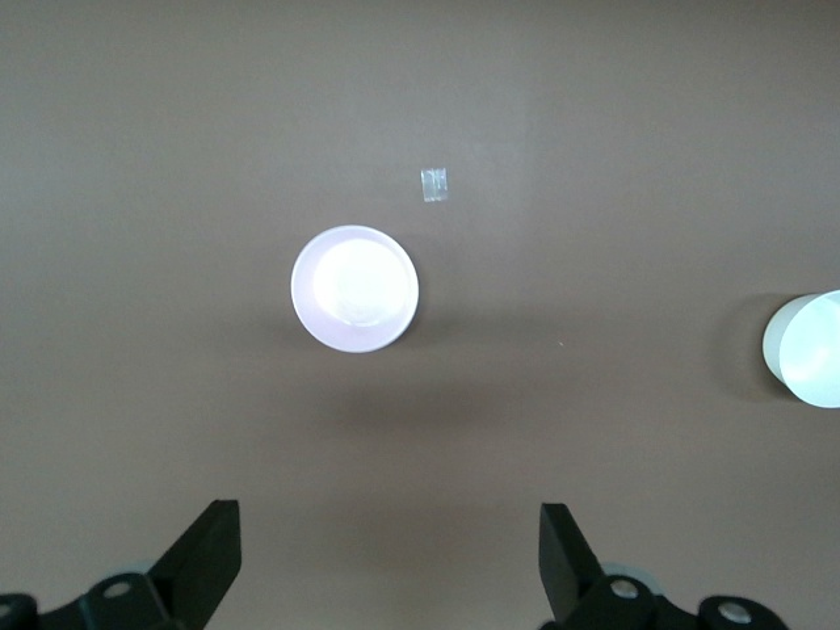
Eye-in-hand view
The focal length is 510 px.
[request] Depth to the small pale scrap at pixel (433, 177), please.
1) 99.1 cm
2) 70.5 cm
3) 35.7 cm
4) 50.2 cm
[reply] 4
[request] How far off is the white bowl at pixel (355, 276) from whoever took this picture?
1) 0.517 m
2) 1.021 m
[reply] 1
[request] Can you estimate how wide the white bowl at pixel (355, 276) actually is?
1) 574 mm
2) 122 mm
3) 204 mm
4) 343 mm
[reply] 2
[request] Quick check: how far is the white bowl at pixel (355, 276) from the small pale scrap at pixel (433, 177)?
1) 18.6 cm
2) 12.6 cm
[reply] 2
